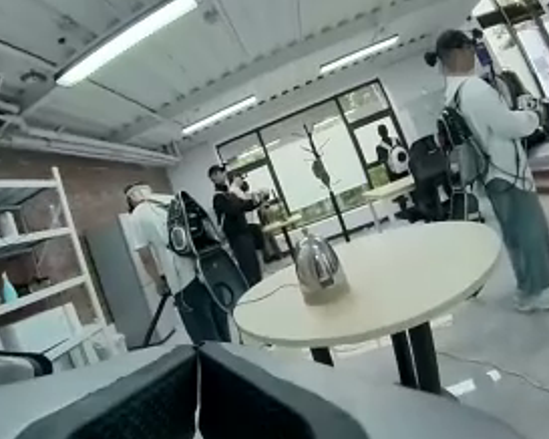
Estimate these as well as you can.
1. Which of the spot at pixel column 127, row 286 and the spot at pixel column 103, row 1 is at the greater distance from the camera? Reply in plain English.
Seen from the camera, of the spot at pixel column 127, row 286 and the spot at pixel column 103, row 1 the further one is the spot at pixel column 127, row 286.
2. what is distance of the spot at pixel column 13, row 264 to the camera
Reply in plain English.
The depth of the spot at pixel column 13, row 264 is 2.11 m.
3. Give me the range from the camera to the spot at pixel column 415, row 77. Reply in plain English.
The spot at pixel column 415, row 77 appears at a camera distance of 5.35 m.
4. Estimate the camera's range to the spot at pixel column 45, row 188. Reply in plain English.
The spot at pixel column 45, row 188 lies at roughly 2.10 m from the camera.
